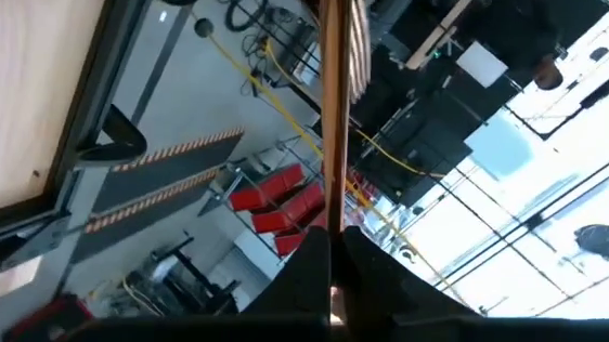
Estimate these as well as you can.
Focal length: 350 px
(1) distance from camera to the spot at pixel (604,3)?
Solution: around 95.6 inches
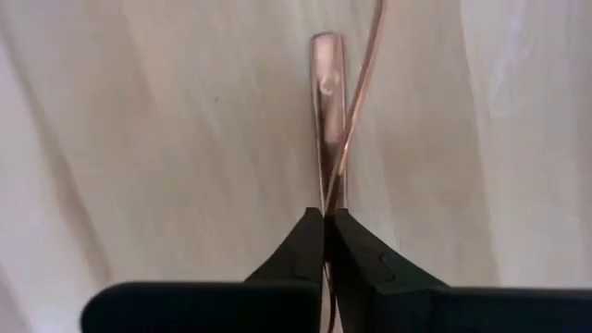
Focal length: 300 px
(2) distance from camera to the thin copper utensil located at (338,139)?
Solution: around 5.2 inches
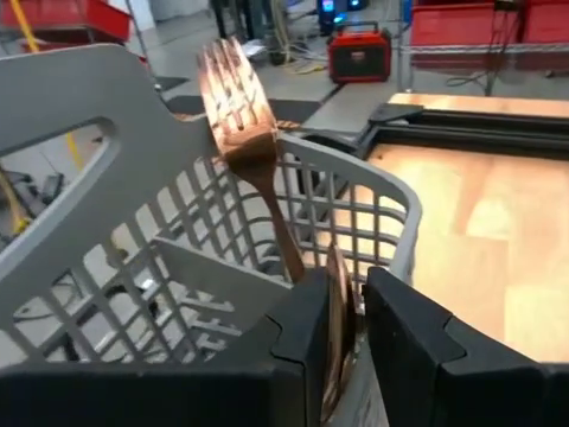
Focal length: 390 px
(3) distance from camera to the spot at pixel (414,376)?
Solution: around 2.6 inches
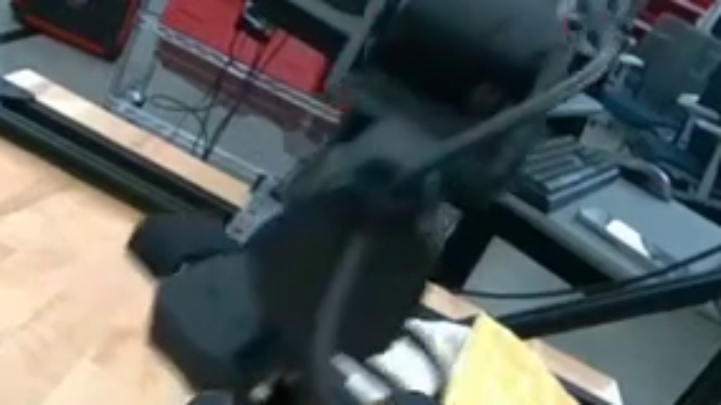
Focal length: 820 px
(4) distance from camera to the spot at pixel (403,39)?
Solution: around 13.4 inches
